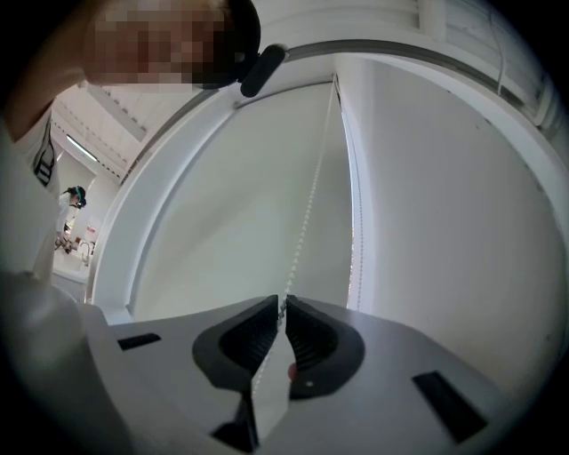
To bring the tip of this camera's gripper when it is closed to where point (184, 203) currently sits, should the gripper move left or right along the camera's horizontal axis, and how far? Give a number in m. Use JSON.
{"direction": "left", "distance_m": 0.346}

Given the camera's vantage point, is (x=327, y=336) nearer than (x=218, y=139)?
Yes

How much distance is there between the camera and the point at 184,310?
23.9cm

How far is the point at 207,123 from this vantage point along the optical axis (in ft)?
2.081

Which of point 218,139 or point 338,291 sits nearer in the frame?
point 338,291

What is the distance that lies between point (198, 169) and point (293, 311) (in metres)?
0.624

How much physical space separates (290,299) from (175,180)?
751 millimetres

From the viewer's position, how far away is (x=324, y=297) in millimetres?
178

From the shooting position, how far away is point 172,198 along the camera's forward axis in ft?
1.523

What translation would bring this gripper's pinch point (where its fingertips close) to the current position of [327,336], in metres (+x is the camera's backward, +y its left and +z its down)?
(0.049, -0.029, 0.003)

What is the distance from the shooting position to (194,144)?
591mm

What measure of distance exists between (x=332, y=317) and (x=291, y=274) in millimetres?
144

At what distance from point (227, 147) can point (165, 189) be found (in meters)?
0.357

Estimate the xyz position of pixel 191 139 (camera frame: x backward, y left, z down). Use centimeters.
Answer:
(-57.0, 51.6, -50.1)

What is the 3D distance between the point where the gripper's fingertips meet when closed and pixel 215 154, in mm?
603

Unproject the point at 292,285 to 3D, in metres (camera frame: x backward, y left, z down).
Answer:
(-0.199, -0.011, 0.087)

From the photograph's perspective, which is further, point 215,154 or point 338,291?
point 215,154

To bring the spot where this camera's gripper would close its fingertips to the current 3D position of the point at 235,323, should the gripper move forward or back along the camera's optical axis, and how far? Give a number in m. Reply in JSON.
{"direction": "back", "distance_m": 0.044}

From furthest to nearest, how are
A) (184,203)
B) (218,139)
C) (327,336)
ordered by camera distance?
(218,139) > (184,203) > (327,336)

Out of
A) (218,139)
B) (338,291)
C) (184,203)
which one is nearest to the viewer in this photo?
(338,291)

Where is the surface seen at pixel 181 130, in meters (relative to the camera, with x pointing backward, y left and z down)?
(-0.506, 0.544, -0.525)

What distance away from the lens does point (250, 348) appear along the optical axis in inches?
2.63

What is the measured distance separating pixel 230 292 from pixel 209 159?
533mm

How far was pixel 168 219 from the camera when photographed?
0.406m

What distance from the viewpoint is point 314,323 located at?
0.222 ft

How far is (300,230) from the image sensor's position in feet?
0.764

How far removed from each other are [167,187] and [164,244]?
326mm
